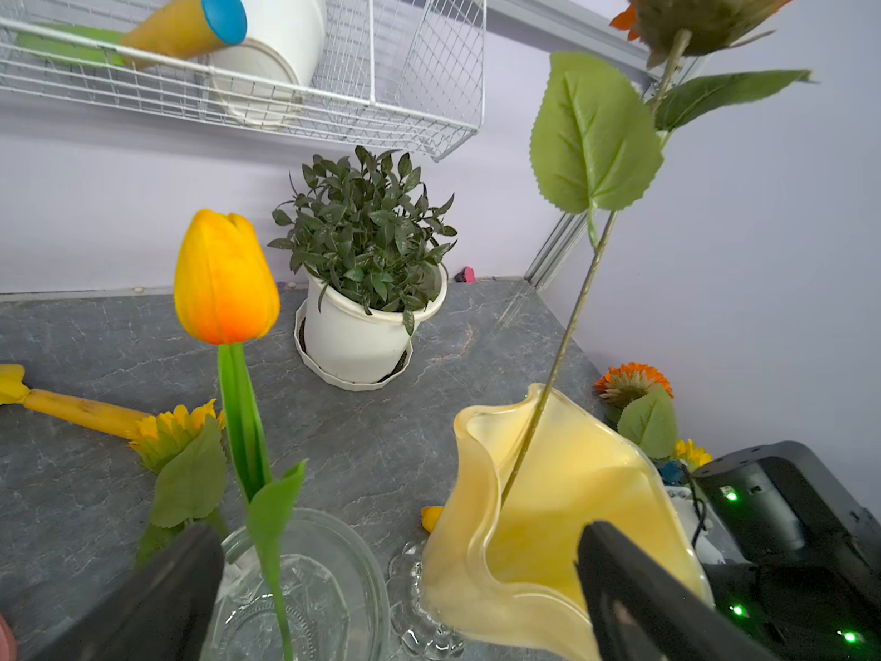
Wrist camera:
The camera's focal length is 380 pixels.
**From the fingertips, how far forward (along the gripper axis) is the orange tulip at (x=227, y=300)? (in mm) Leave out the unit.**
56

**Say the move that gets the fingers lined up with the yellow vase at (x=501, y=588). (in mm)**
right by 49, then down by 86

**left or right for the orange tulip at (x=227, y=300)**
left

